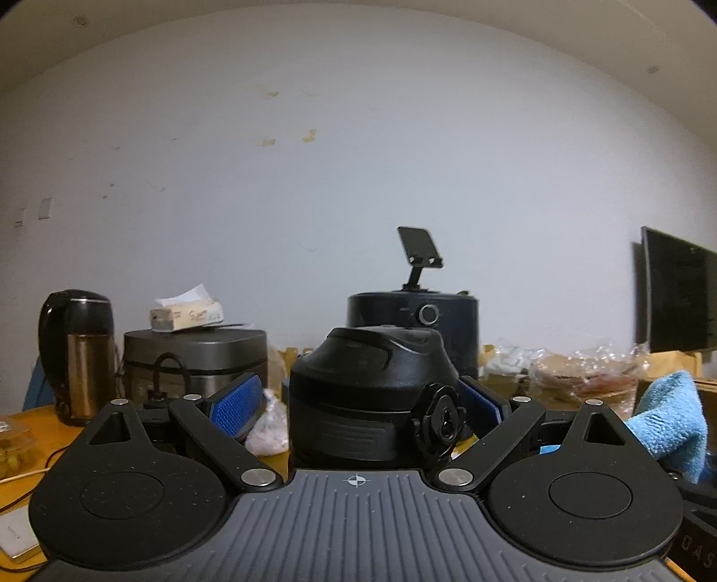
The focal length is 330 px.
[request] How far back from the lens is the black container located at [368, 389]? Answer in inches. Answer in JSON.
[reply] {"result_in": 3.8}
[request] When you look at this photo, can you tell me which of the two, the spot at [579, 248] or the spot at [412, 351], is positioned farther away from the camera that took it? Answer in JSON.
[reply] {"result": "spot at [579, 248]"}
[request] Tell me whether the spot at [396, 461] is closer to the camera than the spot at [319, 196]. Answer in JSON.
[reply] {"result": true}
